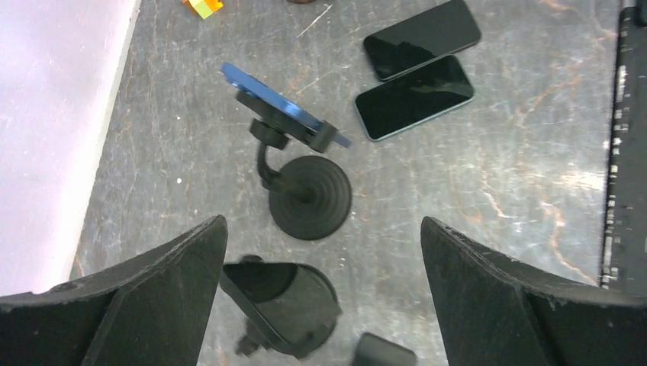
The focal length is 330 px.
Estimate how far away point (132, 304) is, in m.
0.077
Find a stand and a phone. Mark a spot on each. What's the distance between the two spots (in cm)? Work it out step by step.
Stand: pixel (308, 187), depth ≈ 43.0 cm
Phone: pixel (441, 32), depth ≈ 43.9 cm
Difference in the image plane ≈ 27.2 cm
Depth difference = 43.9 - 43.0 = 0.9 cm
Distance = sqrt(difference in the image plane^2 + depth difference^2) = sqrt(27.2^2 + 0.9^2) = 27.2 cm
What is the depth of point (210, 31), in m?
0.517
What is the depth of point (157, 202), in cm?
48.9
